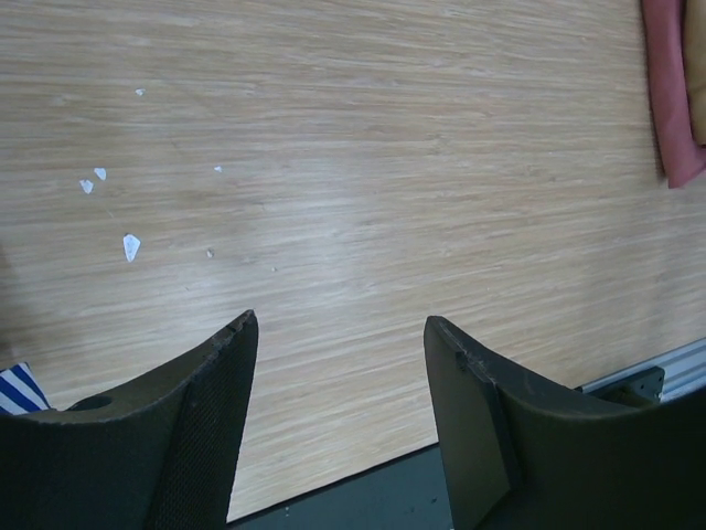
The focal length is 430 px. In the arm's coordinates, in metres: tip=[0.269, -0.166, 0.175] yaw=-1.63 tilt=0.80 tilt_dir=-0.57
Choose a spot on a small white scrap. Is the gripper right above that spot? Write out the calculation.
Small white scrap: pixel (130, 243)
Where the gripper would land: (236, 252)
Gap right in the image ~ -0.064 m
Gap up in the image ~ 0.009 m
Image right, in the arm's axes = (cos(yaw), sin(yaw)) = (cos(-1.63), sin(-1.63)) = (-0.059, -0.998)
Image up, in the arm's axes = (-sin(yaw), cos(yaw)) = (0.998, -0.059)
Move = gap right * image right + gap up * image up = -0.064 * (-0.059, -0.998) + 0.009 * (0.998, -0.059) = (0.013, 0.063) m
Target = tip + move = (0.269, -0.166) + (0.013, 0.063) = (0.282, -0.103) m
Length of the move = sqrt(0.013**2 + 0.063**2) = 0.064 m
Lined up (within 0.02 m)? 0.064 >= 0.02, so no
